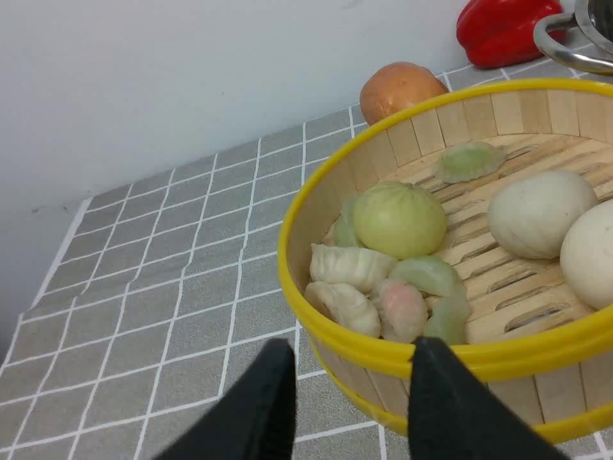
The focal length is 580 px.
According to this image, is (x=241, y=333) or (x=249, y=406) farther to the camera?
(x=241, y=333)

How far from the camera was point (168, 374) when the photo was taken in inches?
14.35

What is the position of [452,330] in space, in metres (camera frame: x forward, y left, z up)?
(0.261, -0.067, -0.046)

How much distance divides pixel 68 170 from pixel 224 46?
21.0 cm

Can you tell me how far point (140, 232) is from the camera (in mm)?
520

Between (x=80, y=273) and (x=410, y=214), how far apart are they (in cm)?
31.9

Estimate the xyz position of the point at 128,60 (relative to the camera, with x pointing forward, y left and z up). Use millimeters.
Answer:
(538, 161, 154)

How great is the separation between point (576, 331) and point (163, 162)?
1.566 feet

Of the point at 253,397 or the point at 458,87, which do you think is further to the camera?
the point at 458,87

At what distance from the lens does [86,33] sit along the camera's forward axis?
20.60 inches

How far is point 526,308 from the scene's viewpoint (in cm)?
26.0

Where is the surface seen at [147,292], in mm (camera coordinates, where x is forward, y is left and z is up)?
(443, 120, -47)

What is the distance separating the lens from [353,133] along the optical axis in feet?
1.685

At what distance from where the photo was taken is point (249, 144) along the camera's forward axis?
0.577 m

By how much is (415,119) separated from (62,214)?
0.423 m

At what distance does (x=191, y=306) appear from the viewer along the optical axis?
0.408m

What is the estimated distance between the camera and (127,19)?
51.7 cm

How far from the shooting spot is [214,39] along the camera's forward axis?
0.530m

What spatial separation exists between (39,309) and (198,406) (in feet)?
0.708

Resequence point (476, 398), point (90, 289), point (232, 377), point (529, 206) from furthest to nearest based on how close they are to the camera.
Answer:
point (90, 289) > point (232, 377) > point (529, 206) > point (476, 398)

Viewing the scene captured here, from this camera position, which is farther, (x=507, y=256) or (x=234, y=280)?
(x=234, y=280)

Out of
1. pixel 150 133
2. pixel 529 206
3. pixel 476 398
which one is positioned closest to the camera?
pixel 476 398

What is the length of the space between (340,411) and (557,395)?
0.113 m
